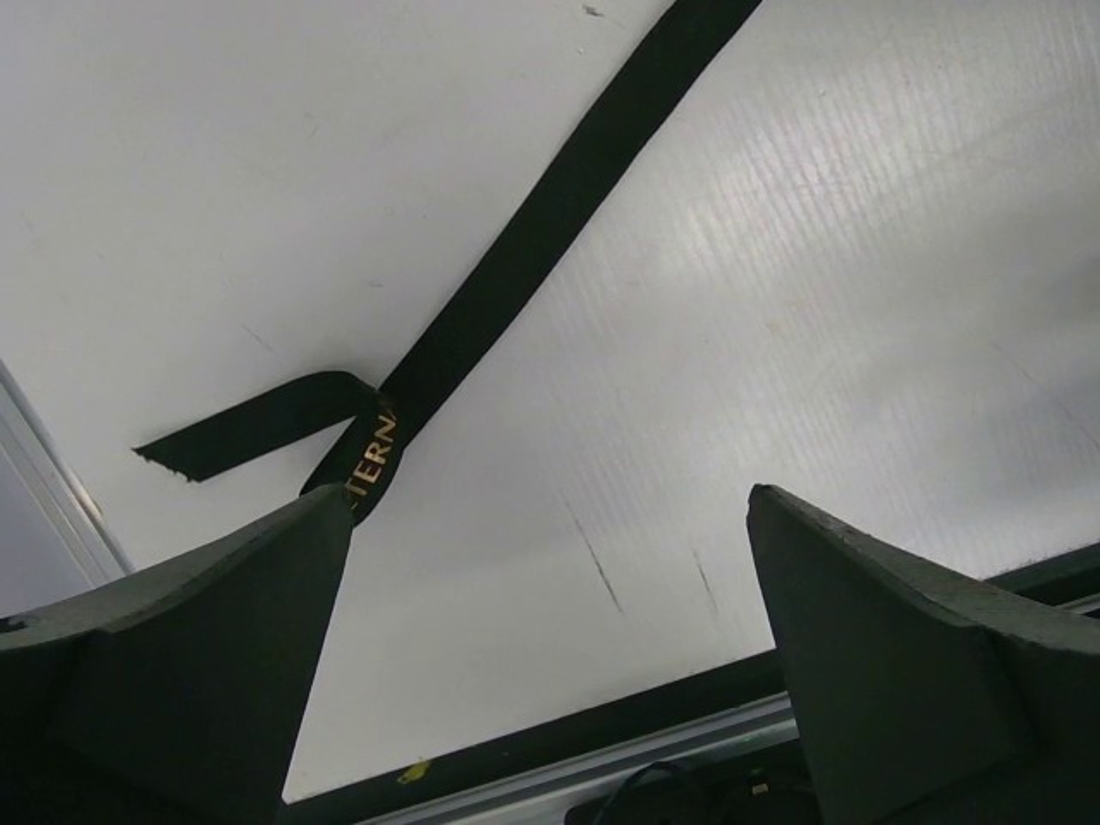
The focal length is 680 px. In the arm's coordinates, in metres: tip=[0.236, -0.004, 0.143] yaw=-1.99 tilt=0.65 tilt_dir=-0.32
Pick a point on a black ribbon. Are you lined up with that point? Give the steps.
Black ribbon: at (693, 30)
Spot straight below the gripper: (575, 390)
Error right in the picture: about 0.042 m
Error up in the picture: about 0.130 m
Picture right, in the arm's axes = (cos(yaw), sin(yaw)) = (cos(-1.99), sin(-1.99)) = (-0.407, -0.913)
Picture up, in the arm's axes = (-sin(yaw), cos(yaw)) = (0.913, -0.407)
Move = error right * picture right + error up * picture up = 0.042 * (-0.407, -0.913) + 0.130 * (0.913, -0.407) = (0.102, -0.091) m
Target = tip + move = (0.236, -0.004) + (0.102, -0.091) = (0.338, -0.095) m
Length of the move = sqrt(0.102^2 + (-0.091)^2) = 0.137 m
Lined up (within 0.02 m)? 0.137 >= 0.02, so no
